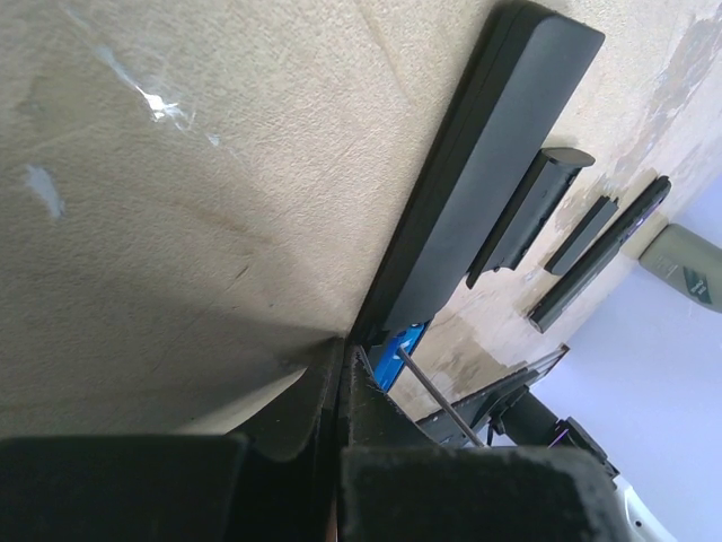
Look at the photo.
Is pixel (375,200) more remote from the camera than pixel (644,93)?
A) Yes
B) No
B)
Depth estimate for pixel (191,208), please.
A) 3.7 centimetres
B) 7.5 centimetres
B)
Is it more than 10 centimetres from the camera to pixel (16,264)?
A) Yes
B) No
B)
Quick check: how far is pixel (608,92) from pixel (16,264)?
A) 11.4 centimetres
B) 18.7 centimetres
B)
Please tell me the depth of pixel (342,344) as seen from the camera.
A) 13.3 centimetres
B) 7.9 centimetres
A)
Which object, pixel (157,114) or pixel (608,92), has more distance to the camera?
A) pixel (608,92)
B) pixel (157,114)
A)
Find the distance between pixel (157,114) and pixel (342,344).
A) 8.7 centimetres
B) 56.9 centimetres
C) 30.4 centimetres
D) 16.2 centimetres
A)
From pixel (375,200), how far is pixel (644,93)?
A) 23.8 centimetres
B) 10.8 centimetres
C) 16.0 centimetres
C)
